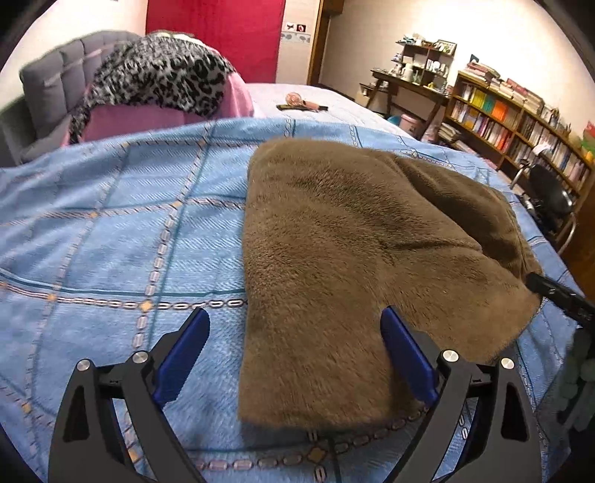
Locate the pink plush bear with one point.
Not in frame
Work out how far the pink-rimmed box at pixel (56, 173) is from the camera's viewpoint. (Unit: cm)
No pink-rimmed box in this image
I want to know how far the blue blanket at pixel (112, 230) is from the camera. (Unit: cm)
18.9 cm
